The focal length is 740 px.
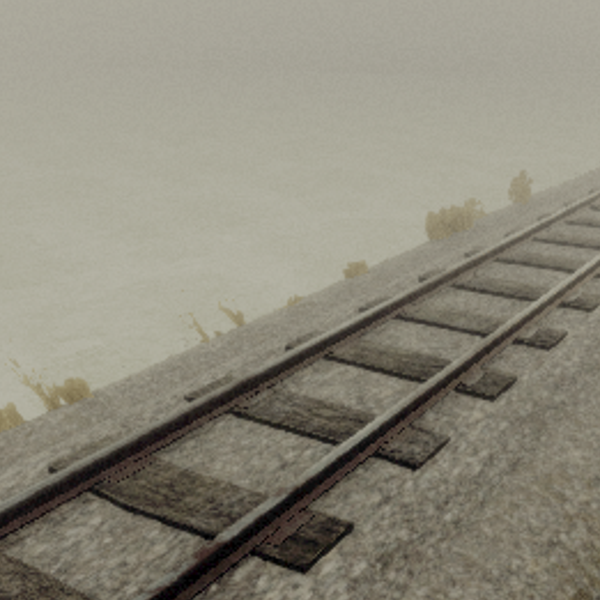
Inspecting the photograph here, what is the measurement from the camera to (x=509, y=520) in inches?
201

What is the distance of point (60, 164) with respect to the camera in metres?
27.6

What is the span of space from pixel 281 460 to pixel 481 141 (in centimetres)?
2898

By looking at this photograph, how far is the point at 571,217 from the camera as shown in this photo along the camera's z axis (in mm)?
13052

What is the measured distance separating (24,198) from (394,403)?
18.2 meters

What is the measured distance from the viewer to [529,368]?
722cm

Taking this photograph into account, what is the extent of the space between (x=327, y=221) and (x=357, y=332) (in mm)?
11378

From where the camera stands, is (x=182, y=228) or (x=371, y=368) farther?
(x=182, y=228)

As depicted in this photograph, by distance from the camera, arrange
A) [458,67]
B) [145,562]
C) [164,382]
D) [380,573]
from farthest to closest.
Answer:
[458,67] > [164,382] > [145,562] > [380,573]

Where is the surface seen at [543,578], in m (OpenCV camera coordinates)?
(1.61, 1.85, 4.50)

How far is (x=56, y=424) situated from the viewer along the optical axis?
7.25 meters

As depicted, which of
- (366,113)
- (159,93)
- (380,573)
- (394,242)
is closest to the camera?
(380,573)

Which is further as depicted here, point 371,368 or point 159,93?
point 159,93

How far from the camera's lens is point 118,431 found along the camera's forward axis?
6698mm

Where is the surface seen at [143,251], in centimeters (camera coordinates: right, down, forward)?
(-320, -92, 1741)

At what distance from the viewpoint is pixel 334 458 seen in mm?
5471

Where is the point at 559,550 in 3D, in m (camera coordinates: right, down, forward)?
(1.81, 1.75, 4.74)

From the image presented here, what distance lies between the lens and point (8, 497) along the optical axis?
5837 millimetres

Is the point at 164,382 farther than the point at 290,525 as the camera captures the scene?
Yes
